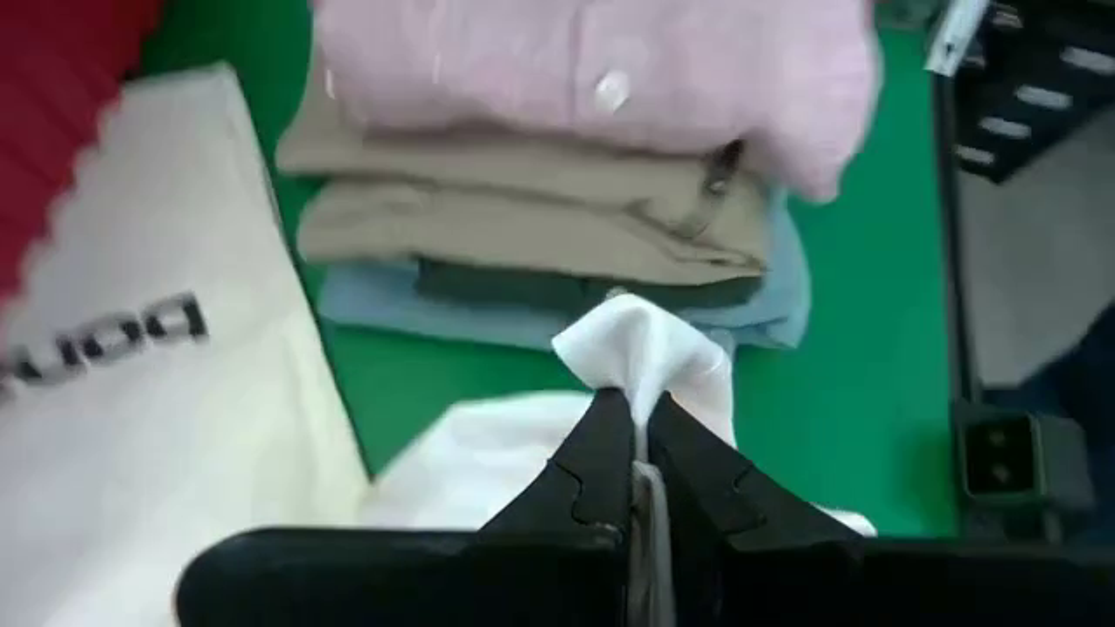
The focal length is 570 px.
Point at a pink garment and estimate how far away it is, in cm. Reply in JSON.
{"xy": [655, 75], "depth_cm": 22.8}
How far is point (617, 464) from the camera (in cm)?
7.4
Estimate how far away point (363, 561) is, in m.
0.035
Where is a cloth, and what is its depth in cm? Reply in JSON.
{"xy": [370, 296], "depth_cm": 28.6}
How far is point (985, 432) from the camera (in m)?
0.295
